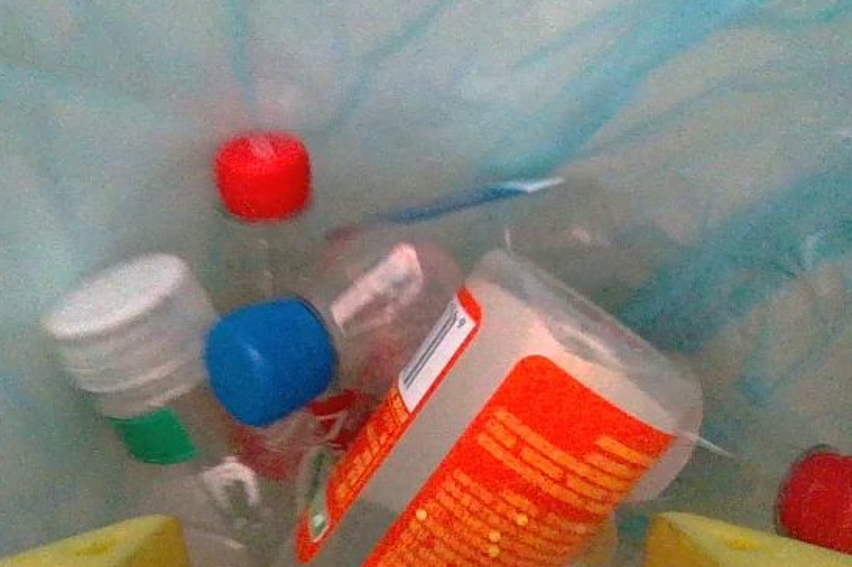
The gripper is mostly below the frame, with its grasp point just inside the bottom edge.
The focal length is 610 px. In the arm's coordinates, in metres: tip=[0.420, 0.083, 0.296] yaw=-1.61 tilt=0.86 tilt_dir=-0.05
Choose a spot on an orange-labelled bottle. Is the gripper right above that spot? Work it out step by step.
Orange-labelled bottle: at (513, 516)
Going straight down, the gripper lands at: (412, 554)
Gap right in the image ≈ 0.020 m
Gap up in the image ≈ 0.007 m
Image right, in the arm's axes = (cos(yaw), sin(yaw)) = (cos(-1.61), sin(-1.61)) = (-0.039, -0.999)
Image up, in the arm's axes = (-sin(yaw), cos(yaw)) = (0.999, -0.039)
Move = gap right × image right + gap up × image up = 0.020 × (-0.039, -0.999) + 0.007 × (0.999, -0.039) = (0.006, -0.020) m
New position = tip + move = (0.420, 0.083) + (0.006, -0.020) = (0.426, 0.063) m
Length of the move = √(0.006² + (-0.020)²) = 0.021 m
Lined up (within 0.02 m)? 0.021 ≥ 0.02, so no
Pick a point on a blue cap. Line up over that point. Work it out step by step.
Blue cap: at (268, 360)
Going straight down, the gripper lands at: (412, 554)
Gap right in the image ≈ -0.034 m
Gap up in the image ≈ 0.044 m
Image right, in the arm's axes = (cos(yaw), sin(yaw)) = (cos(-1.61), sin(-1.61)) = (-0.039, -0.999)
Image up, in the arm's axes = (-sin(yaw), cos(yaw)) = (0.999, -0.039)
Move = gap right × image right + gap up × image up = -0.034 × (-0.039, -0.999) + 0.044 × (0.999, -0.039) = (0.045, 0.032) m
New position = tip + move = (0.420, 0.083) + (0.045, 0.032) = (0.465, 0.115) m
Length of the move = √(0.045² + 0.032²) = 0.055 m
Lined up before moving (within 0.02 m)? 0.055 ≥ 0.02, so no
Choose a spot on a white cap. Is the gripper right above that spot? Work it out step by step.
White cap: at (131, 321)
Going straight down, the gripper lands at: (412, 554)
Gap right in the image ≈ -0.068 m
Gap up in the image ≈ 0.053 m
Image right, in the arm's axes = (cos(yaw), sin(yaw)) = (cos(-1.61), sin(-1.61)) = (-0.039, -0.999)
Image up, in the arm's axes = (-sin(yaw), cos(yaw)) = (0.999, -0.039)
Move = gap right × image right + gap up × image up = -0.068 × (-0.039, -0.999) + 0.053 × (0.999, -0.039) = (0.056, 0.066) m
New position = tip + move = (0.420, 0.083) + (0.056, 0.066) = (0.476, 0.149) m
Length of the move = √(0.056² + 0.066²) = 0.087 m
Lined up (within 0.02 m)? 0.087 ≥ 0.02, so no
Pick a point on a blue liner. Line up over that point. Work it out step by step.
Blue liner: at (653, 80)
Going straight down, the gripper lands at: (412, 554)
Gap right in the image ≈ 0.083 m
Gap up in the image ≈ 0.151 m
Image right, in the arm's axes = (cos(yaw), sin(yaw)) = (cos(-1.61), sin(-1.61)) = (-0.039, -0.999)
Image up, in the arm's axes = (-sin(yaw), cos(yaw)) = (0.999, -0.039)
Move = gap right × image right + gap up × image up = 0.083 × (-0.039, -0.999) + 0.151 × (0.999, -0.039) = (0.148, -0.089) m
New position = tip + move = (0.420, 0.083) + (0.148, -0.089) = (0.568, -0.006) m
Length of the move = √(0.148² + (-0.089)²) = 0.173 m
Lined up before moving (within 0.02 m)? 0.173 ≥ 0.02, so no
